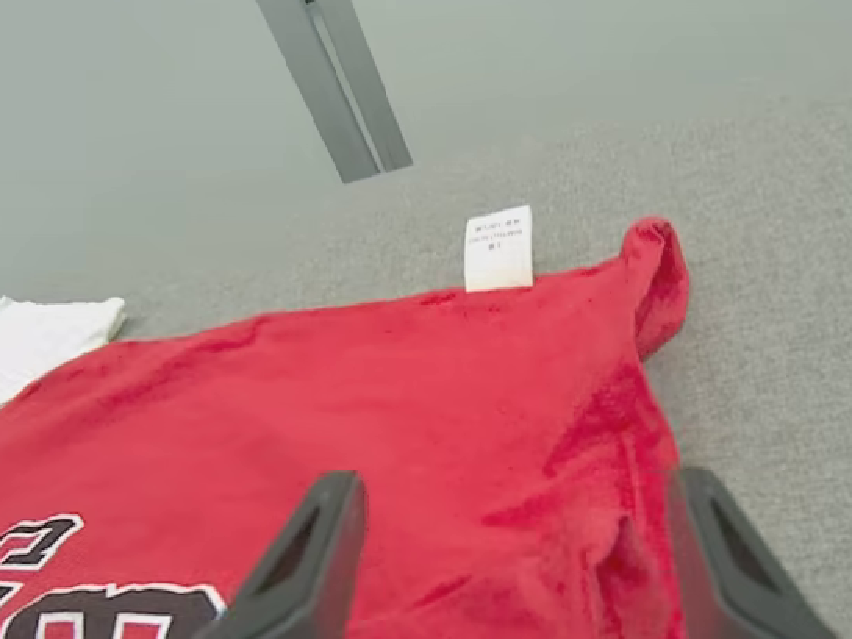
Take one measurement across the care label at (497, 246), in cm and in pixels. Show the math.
True size ≈ 2.9 cm
Edges: (497, 213), (499, 288)
Size in the image = √((499 − 497)² + (288 − 213)²) = 75 px
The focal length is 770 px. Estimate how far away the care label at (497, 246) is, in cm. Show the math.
Distance = focal length × true size / size in the image = 770 × 2.9 / 75 = 29.8 cm
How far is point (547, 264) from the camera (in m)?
0.312
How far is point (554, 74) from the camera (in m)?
0.713
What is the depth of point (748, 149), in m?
0.338
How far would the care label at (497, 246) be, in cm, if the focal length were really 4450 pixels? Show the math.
Distance = focal length × true size / size in the image = 4450 × 2.9 / 75 = 172.1 cm
